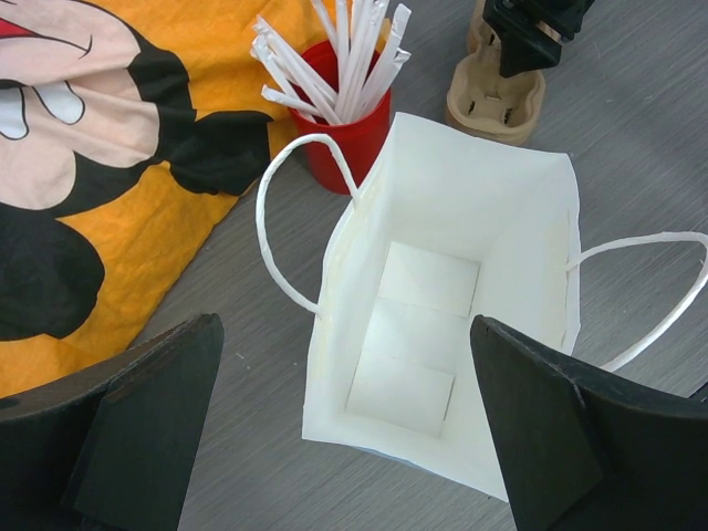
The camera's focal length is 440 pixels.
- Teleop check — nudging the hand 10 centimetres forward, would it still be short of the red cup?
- Yes.
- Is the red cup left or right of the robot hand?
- Right.
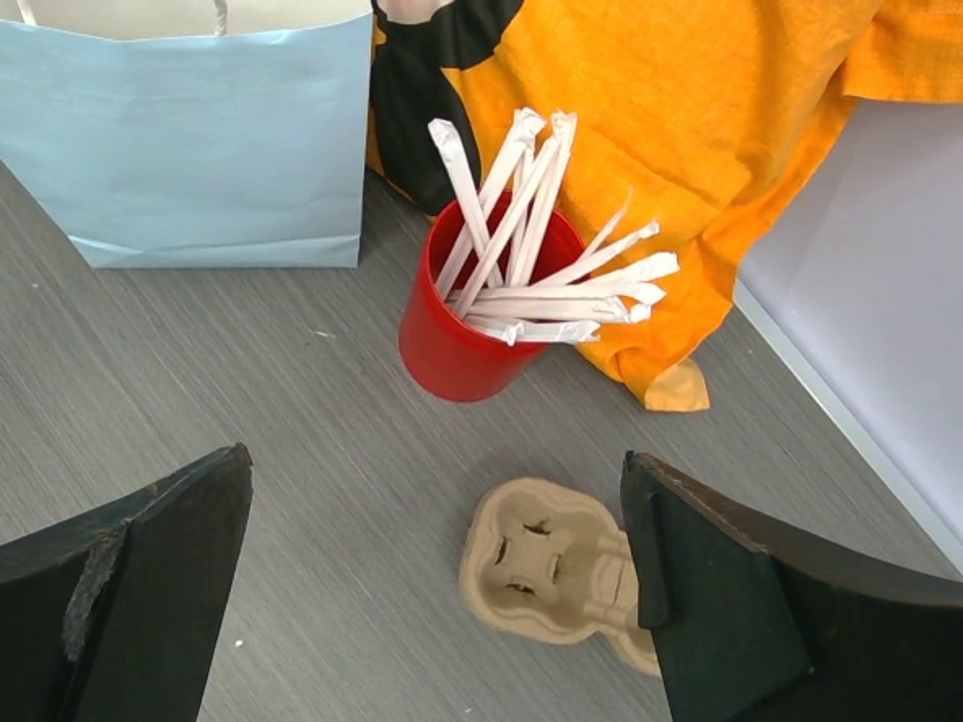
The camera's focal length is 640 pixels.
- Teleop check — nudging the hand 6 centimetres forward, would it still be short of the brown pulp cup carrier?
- Yes.
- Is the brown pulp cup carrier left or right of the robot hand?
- Right.
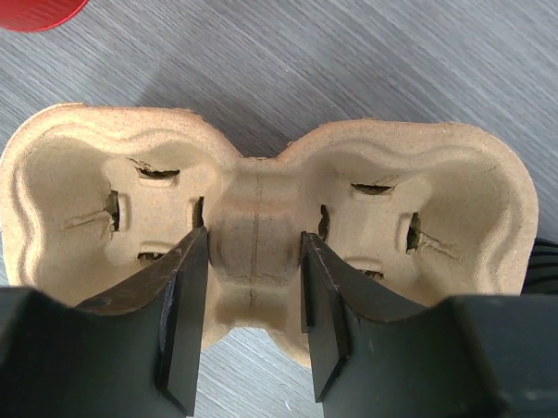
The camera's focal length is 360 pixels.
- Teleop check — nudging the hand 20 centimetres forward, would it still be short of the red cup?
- No.
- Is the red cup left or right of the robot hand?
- Left.
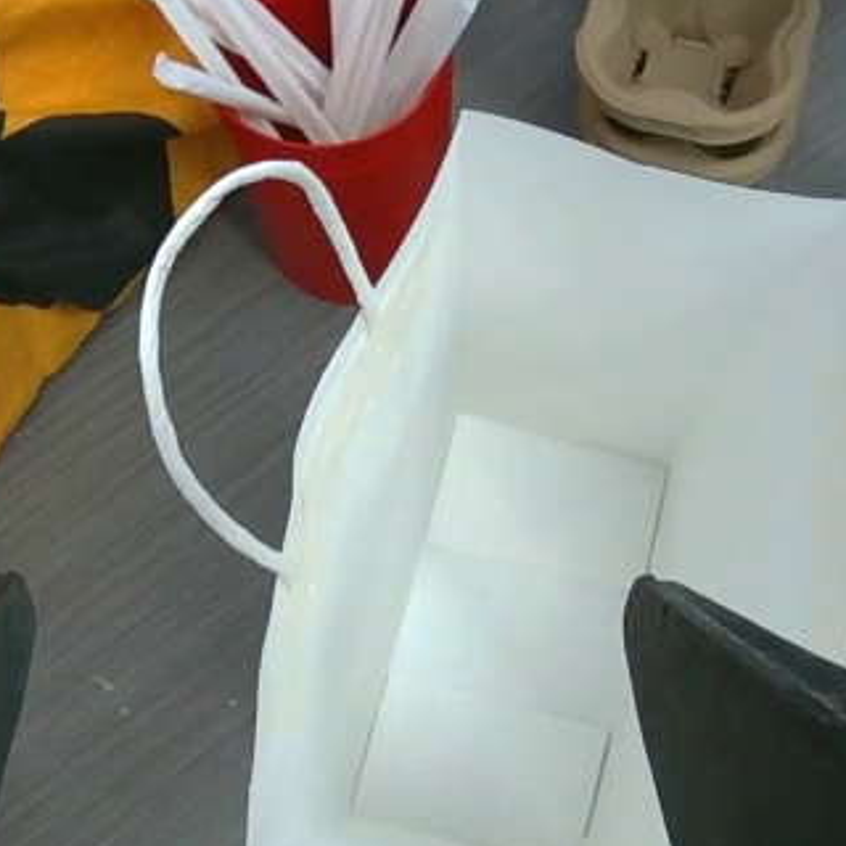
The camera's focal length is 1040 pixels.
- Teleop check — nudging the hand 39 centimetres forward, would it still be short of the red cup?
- No.
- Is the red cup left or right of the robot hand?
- Right.
